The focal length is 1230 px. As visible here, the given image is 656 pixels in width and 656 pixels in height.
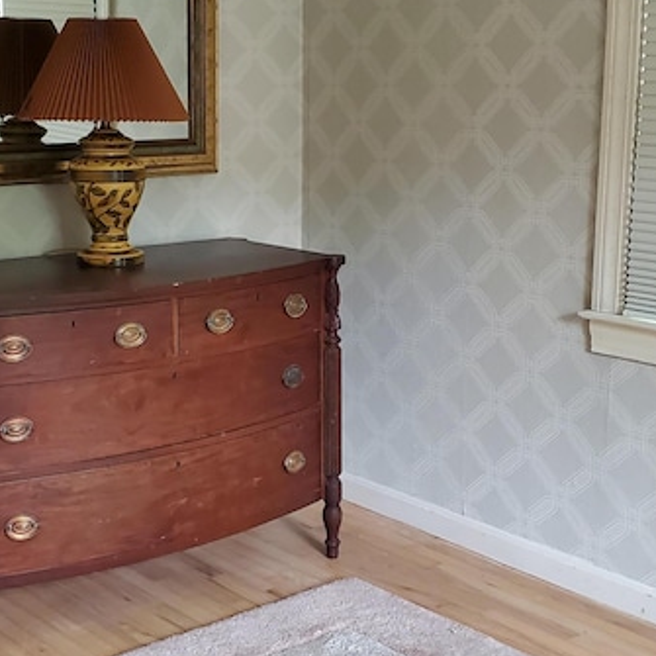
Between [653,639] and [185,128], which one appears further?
[185,128]

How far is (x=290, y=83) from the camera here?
406cm

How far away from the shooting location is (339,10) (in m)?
3.94

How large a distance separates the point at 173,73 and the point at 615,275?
1.45 meters

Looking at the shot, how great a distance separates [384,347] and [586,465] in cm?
81

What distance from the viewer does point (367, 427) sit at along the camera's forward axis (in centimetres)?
408

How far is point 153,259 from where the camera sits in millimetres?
3476

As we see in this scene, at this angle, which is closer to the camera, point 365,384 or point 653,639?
point 653,639

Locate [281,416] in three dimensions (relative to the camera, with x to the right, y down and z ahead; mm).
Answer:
(-134, 249, 3482)

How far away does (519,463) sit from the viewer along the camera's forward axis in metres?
3.60

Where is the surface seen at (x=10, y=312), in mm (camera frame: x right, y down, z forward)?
(-741, -37, 2849)

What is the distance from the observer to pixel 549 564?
3547 mm

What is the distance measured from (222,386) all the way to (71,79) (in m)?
0.89

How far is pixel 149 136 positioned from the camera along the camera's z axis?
3.71m

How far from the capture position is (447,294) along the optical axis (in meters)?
3.72

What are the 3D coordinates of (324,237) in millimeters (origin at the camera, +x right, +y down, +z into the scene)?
(-14, -302, 4130)

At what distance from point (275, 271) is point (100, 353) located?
1.91ft

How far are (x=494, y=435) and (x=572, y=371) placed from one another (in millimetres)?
365

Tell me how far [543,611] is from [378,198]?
53.5 inches

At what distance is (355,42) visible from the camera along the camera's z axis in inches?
153
